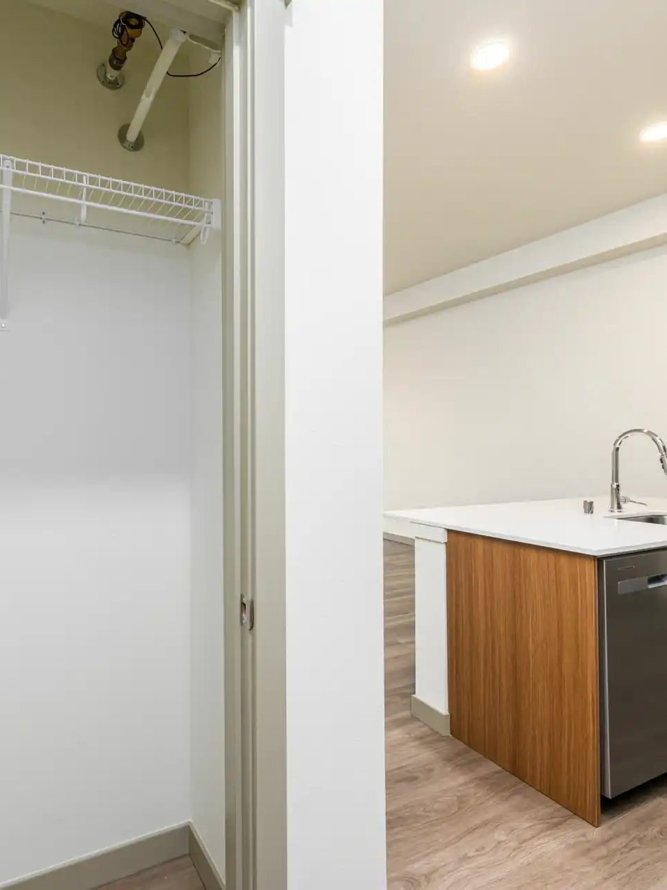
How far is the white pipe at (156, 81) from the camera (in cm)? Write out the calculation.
Edges: (178, 29), (128, 149)
Physical span ≈ 30.8 cm
Span in pixels = √((178 - 128)² + (149 - 29)²) = 130 px
Focal length ≈ 560 px
Distance = focal length × physical span / span in pixels = 560 × 30.8 / 130 = 132.7 cm
